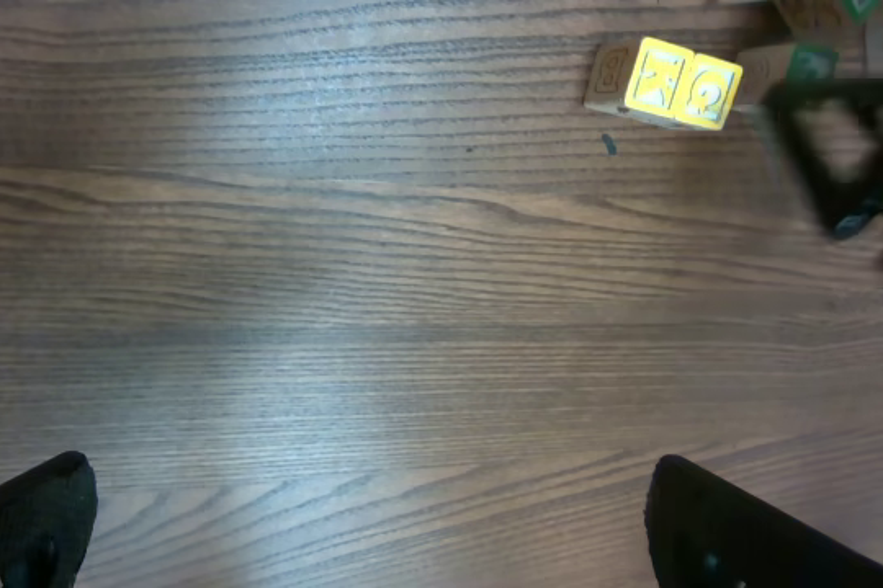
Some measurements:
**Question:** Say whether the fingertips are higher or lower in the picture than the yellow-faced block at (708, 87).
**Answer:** lower

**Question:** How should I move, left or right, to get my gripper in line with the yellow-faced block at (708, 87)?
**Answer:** right

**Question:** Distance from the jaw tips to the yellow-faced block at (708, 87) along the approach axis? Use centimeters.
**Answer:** ~19.3 centimeters

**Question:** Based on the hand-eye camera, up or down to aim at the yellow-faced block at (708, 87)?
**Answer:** up

